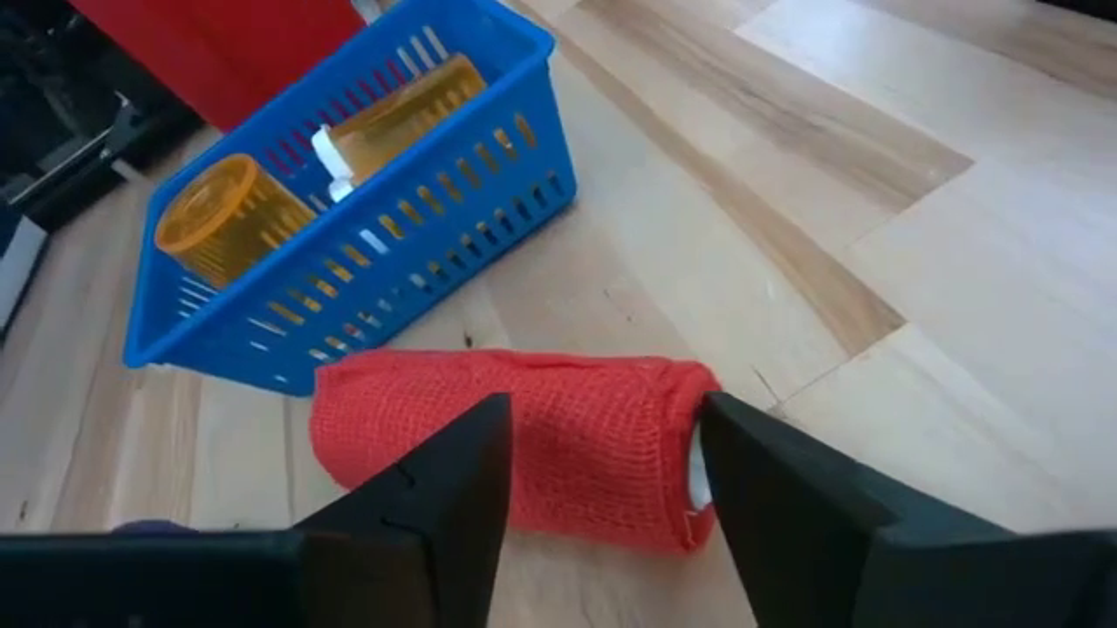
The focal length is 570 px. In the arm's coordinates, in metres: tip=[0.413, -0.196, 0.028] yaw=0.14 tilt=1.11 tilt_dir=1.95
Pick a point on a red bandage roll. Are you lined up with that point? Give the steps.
Red bandage roll: at (603, 409)
Spot straight below the gripper: (615, 417)
Error right in the image ≈ -0.003 m
Error up in the image ≈ 0.002 m
Image right, in the arm's axes = (cos(yaw), sin(yaw)) = (cos(0.14), sin(0.14)) = (0.990, 0.140)
Image up, in the arm's axes = (-sin(yaw), cos(yaw)) = (-0.140, 0.990)
Move = error right * image right + error up * image up = -0.003 * (0.990, 0.140) + 0.002 * (-0.140, 0.990) = (-0.003, 0.002) m
Goal = tip + move = (0.413, -0.196) + (-0.003, 0.002) = (0.410, -0.194) m
Length of the move = sqrt((-0.003)^2 + 0.002^2) = 0.004 m
Lined up (within 0.02 m)? 0.004 < 0.02, so yes
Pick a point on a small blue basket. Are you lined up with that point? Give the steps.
Small blue basket: at (316, 306)
Spot straight below the gripper: (615, 417)
Error right in the image ≈ -0.093 m
Error up in the image ≈ 0.062 m
Image right, in the arm's axes = (cos(yaw), sin(yaw)) = (cos(0.14), sin(0.14)) = (0.990, 0.140)
Image up, in the arm's axes = (-sin(yaw), cos(yaw)) = (-0.140, 0.990)
Move = error right * image right + error up * image up = -0.093 * (0.990, 0.140) + 0.062 * (-0.140, 0.990) = (-0.101, 0.048) m
Goal = tip + move = (0.413, -0.196) + (-0.101, 0.048) = (0.312, -0.148) m
Length of the move = sqrt((-0.101)^2 + 0.048^2) = 0.112 m
Lined up (within 0.02 m)? 0.112 >= 0.02, so no
